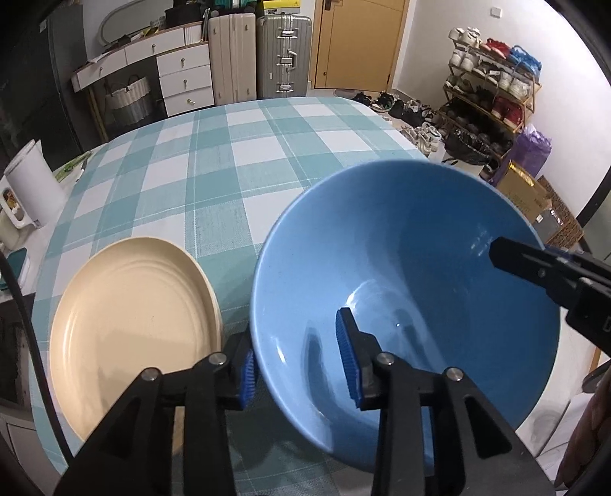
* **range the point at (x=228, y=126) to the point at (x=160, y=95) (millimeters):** 1397
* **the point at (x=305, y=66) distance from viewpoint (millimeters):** 1224
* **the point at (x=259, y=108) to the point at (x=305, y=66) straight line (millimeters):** 1233
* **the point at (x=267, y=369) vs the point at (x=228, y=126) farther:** point at (x=228, y=126)
